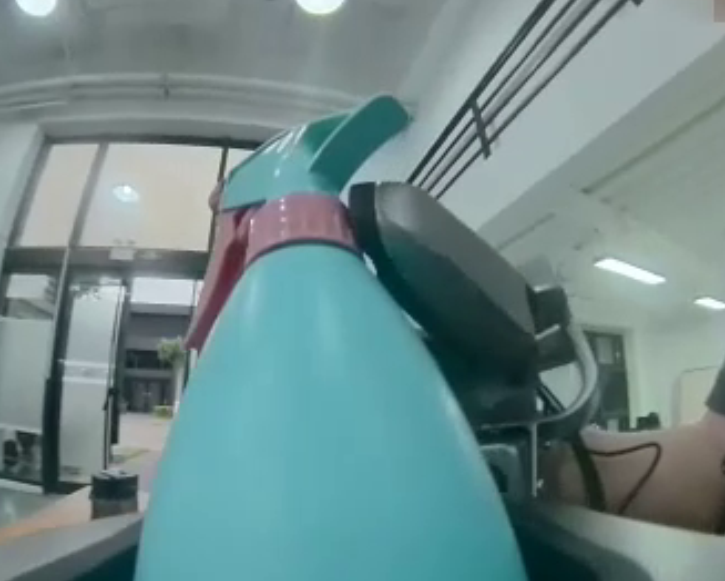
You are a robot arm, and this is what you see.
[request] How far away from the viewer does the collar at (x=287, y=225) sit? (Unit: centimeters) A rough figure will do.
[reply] Roughly 9 centimetres.
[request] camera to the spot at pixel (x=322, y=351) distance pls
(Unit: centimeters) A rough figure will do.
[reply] Roughly 6 centimetres.
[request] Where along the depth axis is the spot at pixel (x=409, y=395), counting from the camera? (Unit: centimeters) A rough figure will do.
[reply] Roughly 6 centimetres.
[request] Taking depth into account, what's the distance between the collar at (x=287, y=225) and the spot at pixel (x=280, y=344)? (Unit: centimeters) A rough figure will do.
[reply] Roughly 4 centimetres.
